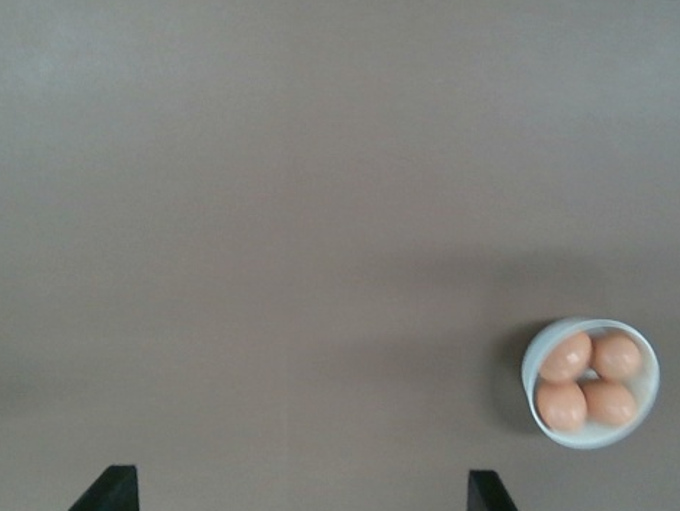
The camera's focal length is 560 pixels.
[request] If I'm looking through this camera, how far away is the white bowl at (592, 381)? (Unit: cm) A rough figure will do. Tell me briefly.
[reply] Estimated at 51 cm.
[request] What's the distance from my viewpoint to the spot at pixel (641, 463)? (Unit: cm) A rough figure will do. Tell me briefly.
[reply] About 56 cm from the camera.
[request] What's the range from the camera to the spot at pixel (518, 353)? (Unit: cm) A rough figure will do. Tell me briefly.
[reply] 52 cm from the camera.
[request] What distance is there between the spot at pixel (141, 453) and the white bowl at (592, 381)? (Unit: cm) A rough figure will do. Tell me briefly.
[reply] I'd say 42 cm.
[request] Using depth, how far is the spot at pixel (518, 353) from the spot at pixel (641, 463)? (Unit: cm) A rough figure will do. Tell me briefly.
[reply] I'd say 19 cm.
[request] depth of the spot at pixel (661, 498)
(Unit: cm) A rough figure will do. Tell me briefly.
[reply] It's about 57 cm away.
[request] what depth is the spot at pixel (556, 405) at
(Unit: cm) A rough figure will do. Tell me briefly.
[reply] 49 cm, roughly.
